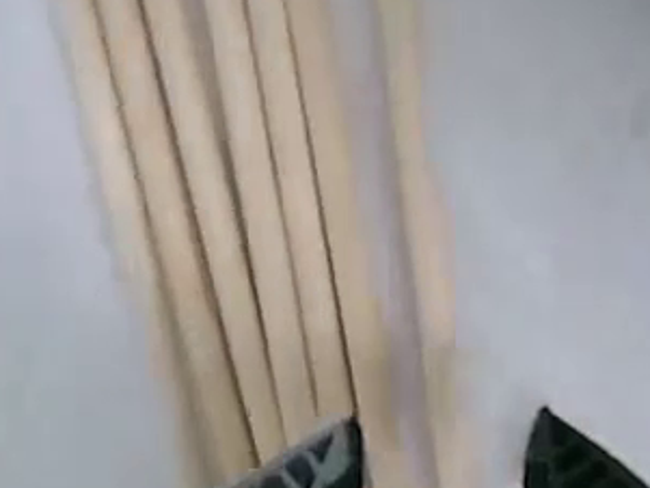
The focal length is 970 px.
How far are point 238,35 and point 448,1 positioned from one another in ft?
0.11

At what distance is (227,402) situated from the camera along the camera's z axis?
0.17 meters

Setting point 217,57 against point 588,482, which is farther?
point 217,57

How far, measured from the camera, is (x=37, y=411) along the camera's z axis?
180mm

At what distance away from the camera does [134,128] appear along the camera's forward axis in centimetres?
16.0

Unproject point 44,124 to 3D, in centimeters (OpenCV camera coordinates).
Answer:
(-4.5, -1.9, 16.4)

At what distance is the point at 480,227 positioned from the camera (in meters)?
0.15

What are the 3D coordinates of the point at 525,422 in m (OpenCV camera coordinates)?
(0.032, 0.029, 0.154)

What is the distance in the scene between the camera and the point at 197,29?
0.500 feet

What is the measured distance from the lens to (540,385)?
0.15 m

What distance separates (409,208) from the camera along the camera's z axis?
0.15m

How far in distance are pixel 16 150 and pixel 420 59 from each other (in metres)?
0.07

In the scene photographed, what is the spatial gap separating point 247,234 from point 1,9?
0.05 metres

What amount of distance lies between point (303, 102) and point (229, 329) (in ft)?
0.13

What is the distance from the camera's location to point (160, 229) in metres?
0.16

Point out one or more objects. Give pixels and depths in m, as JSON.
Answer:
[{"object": "loose chopsticks", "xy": [251, 173], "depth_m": 0.156}]

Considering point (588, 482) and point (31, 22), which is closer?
point (588, 482)
